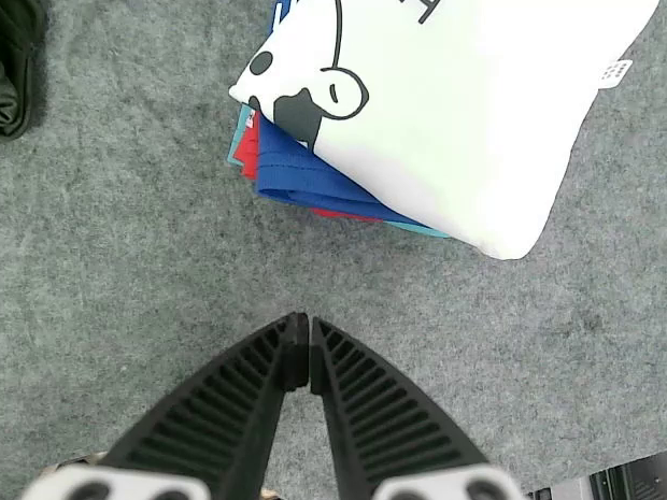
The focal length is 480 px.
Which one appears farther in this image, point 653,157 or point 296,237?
point 653,157

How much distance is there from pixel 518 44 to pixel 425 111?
54 mm

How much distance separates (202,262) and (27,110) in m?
0.112

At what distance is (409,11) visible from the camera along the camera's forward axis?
222mm

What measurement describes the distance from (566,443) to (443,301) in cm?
13.0

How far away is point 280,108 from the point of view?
0.201 m

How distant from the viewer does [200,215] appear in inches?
10.28

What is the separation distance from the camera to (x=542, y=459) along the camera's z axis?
1.026ft

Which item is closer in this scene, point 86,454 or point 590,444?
point 86,454

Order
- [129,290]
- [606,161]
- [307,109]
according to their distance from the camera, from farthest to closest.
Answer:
[606,161]
[129,290]
[307,109]

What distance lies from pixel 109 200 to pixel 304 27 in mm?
132

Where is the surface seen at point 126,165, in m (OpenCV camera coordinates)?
(-0.107, -0.044, 0.253)

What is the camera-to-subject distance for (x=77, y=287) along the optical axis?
0.253 metres

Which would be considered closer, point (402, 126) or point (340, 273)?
point (402, 126)

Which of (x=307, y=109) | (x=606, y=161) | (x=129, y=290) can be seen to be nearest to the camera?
(x=307, y=109)

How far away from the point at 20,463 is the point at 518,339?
0.288 m

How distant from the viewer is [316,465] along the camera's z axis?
284 millimetres

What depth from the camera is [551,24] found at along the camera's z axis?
0.216 meters

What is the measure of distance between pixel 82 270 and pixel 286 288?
0.105 meters

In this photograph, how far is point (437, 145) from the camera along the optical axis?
20.2 cm

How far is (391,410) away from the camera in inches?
3.82

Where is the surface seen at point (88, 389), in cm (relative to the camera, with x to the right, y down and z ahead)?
(-12.8, 7.3, 25.7)

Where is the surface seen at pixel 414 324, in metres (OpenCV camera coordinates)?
(0.049, 0.045, 0.290)
